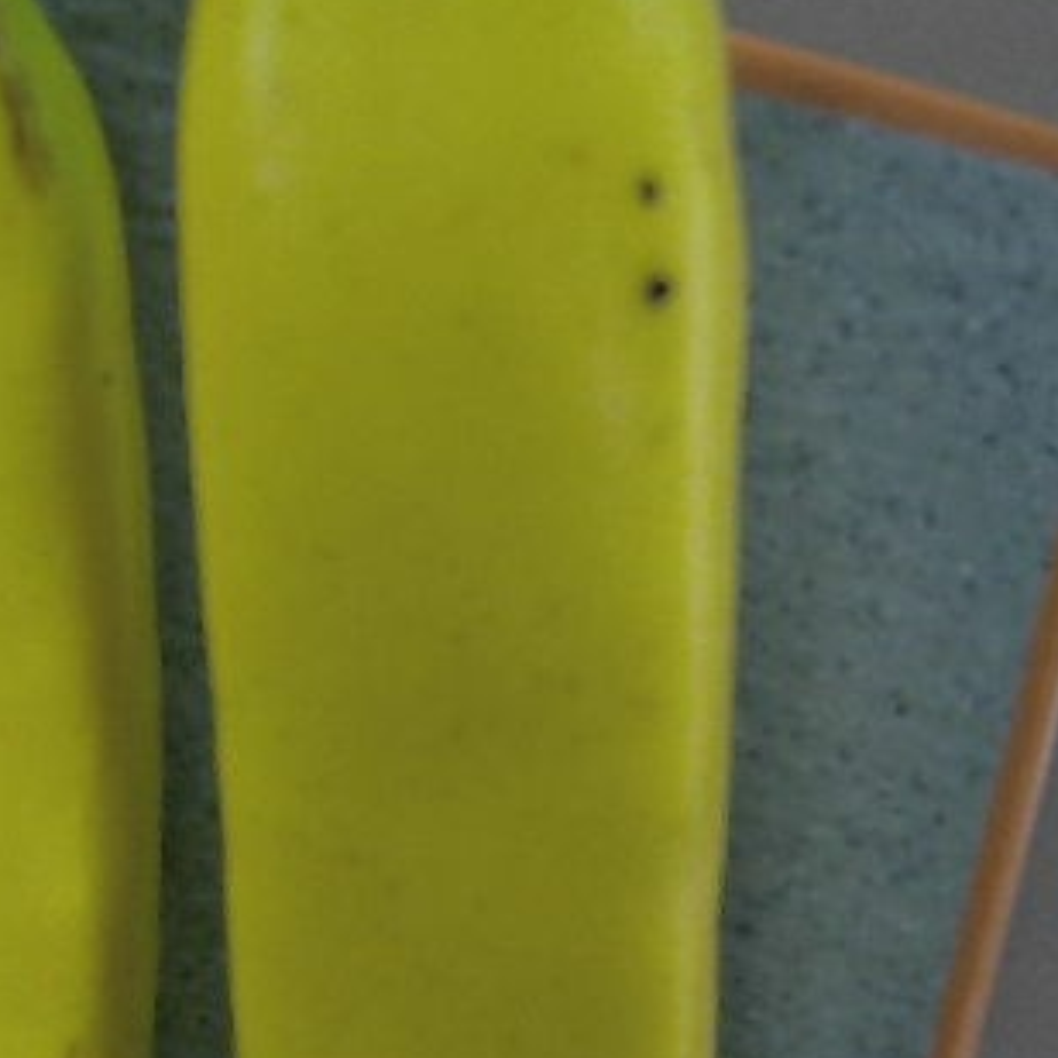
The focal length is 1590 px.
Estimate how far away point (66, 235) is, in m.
0.127
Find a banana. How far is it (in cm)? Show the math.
Position in the image: (468, 245)
Edges: (194, 419), (740, 419)
Size in pixels = 740 − 194 = 546 px
True size ≈ 3.9 cm
Depth = focal length × true size ÷ size in pixels = 1590 × 3.9 ÷ 546 = 11.4 cm
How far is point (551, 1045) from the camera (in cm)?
11.9
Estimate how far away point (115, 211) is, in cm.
13.6
